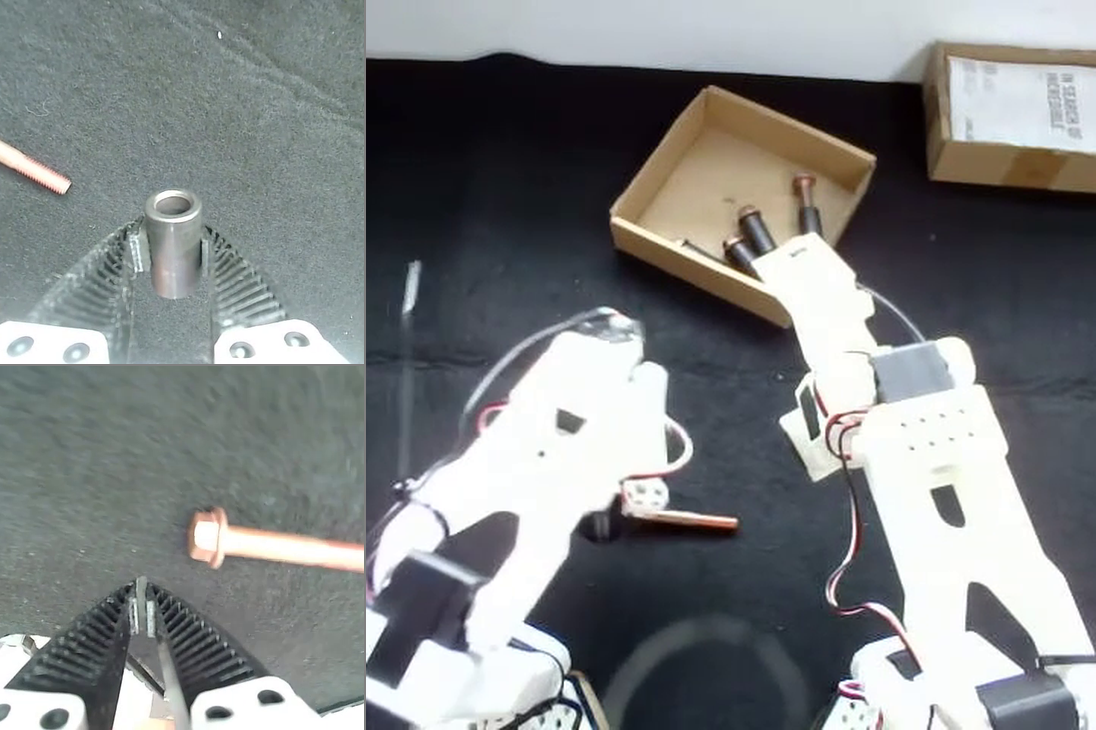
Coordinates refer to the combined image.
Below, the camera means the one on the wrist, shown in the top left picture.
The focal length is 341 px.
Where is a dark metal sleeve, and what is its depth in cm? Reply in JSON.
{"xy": [174, 243], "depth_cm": 11.6}
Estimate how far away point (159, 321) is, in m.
0.22
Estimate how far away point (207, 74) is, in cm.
18.3
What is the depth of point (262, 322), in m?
0.08
